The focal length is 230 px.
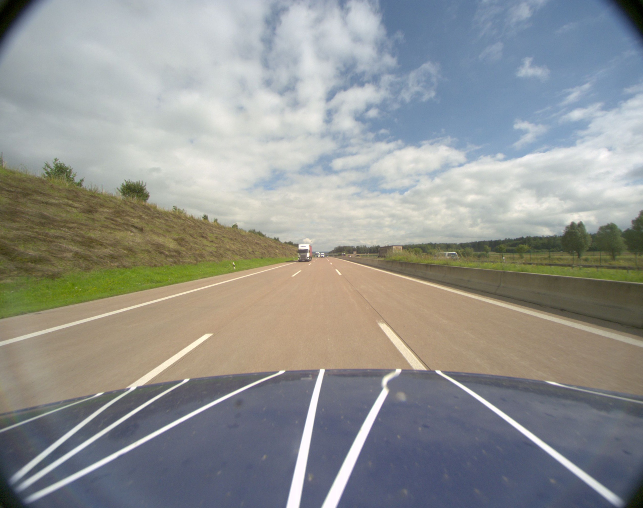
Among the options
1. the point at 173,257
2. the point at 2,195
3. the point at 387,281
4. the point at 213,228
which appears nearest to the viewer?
the point at 387,281

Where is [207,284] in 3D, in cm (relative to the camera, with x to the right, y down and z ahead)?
(-711, 173, 1393)

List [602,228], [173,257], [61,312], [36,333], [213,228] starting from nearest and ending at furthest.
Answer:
[36,333] < [61,312] < [173,257] < [213,228] < [602,228]

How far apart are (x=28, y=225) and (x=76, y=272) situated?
5186 millimetres

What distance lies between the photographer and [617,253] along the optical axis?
55752 millimetres

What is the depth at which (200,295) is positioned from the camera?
32.3 ft

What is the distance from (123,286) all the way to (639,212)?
92324 millimetres

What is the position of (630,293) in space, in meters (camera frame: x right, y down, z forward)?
(5.98, 0.73, 4.39)

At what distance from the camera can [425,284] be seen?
1128 cm

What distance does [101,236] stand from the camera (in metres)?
18.3

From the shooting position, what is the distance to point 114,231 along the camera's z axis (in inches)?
809

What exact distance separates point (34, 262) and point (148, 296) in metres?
7.48

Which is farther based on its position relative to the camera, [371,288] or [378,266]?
[378,266]

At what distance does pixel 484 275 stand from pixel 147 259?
23784 millimetres

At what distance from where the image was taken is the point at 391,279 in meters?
13.8

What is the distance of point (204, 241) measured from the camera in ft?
116

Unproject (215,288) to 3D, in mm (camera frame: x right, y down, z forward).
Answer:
(-5789, 1718, 12145)

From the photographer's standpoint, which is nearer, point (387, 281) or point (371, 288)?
point (371, 288)

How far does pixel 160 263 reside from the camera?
2032 cm

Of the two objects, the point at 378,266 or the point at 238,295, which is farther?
the point at 378,266

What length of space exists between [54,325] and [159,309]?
7.42 feet

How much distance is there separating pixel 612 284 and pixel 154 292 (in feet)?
53.9

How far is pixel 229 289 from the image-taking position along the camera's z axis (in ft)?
37.6
